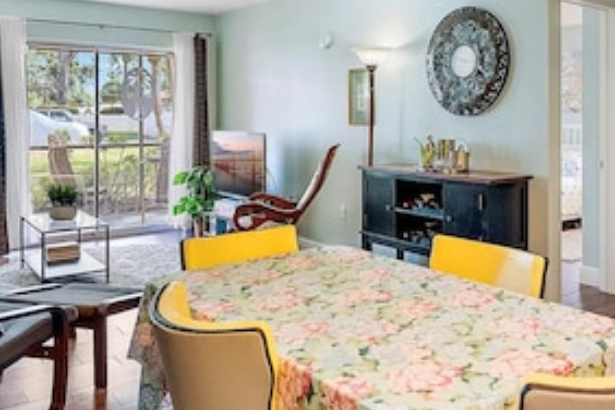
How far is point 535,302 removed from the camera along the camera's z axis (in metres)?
1.99

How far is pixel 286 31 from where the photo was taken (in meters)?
6.37

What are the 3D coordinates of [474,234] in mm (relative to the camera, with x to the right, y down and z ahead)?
(1030, 173, 3939)

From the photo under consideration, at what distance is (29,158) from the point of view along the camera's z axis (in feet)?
22.4

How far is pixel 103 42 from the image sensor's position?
7067 mm

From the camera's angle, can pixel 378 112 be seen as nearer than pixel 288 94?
Yes

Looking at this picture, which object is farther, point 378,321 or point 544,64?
point 544,64

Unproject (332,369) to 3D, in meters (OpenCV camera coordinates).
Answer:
(0.07, 0.37, 1.56)

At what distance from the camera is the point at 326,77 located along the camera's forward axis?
5861 mm

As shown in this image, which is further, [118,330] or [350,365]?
[118,330]

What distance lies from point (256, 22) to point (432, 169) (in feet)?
10.9

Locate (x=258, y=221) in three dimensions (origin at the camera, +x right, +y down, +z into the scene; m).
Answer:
(-0.37, 0.11, 5.27)

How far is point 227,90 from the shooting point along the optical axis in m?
7.61

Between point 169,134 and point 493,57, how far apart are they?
4509 millimetres

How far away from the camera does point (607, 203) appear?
454 cm

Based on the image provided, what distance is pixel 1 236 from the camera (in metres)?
6.62

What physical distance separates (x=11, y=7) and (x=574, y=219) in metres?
6.34

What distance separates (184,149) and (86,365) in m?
4.10

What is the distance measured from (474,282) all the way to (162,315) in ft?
3.53

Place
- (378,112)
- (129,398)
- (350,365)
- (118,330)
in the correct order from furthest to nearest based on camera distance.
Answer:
(378,112)
(118,330)
(129,398)
(350,365)

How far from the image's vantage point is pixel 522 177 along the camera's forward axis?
12.8 feet

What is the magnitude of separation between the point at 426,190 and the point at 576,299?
1.30 metres

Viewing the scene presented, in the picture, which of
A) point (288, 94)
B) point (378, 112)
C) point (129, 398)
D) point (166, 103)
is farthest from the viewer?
point (166, 103)
